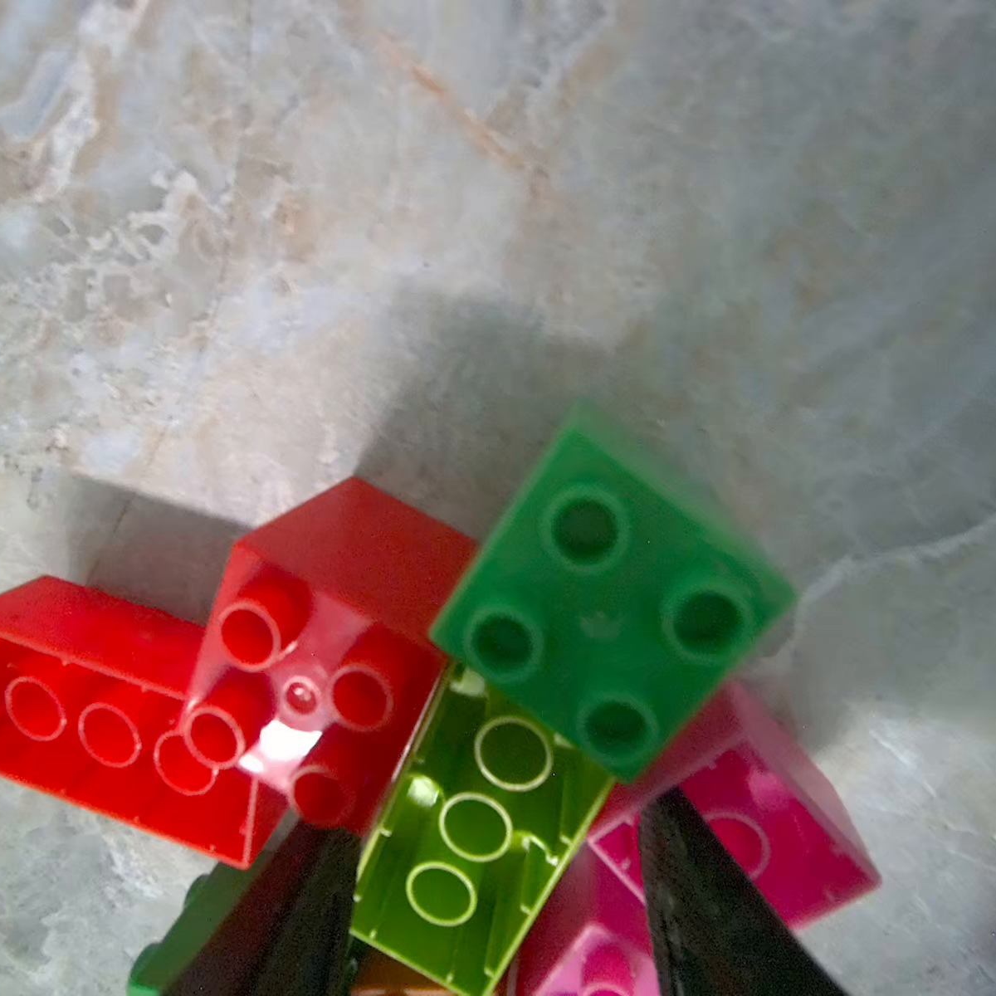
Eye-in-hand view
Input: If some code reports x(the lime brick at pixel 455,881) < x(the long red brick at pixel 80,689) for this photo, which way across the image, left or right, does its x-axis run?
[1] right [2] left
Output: [2] left
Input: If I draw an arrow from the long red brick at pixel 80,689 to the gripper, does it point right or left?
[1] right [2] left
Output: [1] right
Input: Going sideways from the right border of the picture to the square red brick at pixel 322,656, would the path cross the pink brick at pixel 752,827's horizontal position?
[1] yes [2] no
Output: [1] yes
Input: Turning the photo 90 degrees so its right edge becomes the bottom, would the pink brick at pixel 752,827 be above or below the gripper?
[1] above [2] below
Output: [2] below
